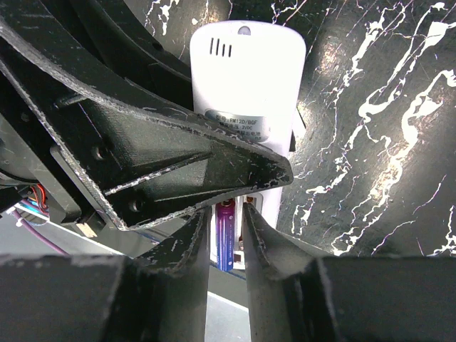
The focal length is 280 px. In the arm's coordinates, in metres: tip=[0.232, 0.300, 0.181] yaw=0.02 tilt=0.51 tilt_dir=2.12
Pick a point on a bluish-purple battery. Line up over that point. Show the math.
Bluish-purple battery: at (225, 208)
Going straight down, the gripper lands at: (227, 210)
Offset right in the image ≈ -0.001 m
Offset up in the image ≈ 0.001 m
Image right, in the arm's axes = (cos(yaw), sin(yaw)) = (cos(0.02), sin(0.02)) = (1.000, 0.020)
Image up, in the arm's axes = (-sin(yaw), cos(yaw)) = (-0.020, 1.000)
Move = offset right * image right + offset up * image up = -0.001 * (1.000, 0.020) + 0.001 * (-0.020, 1.000) = (-0.001, 0.001) m
Target = tip + move = (0.232, 0.300) + (-0.001, 0.001) = (0.231, 0.301) m
Distance to move = sqrt((-0.001)^2 + 0.001^2) = 0.001 m
Lined up before moving (within 0.02 m)? 0.001 < 0.02, so yes
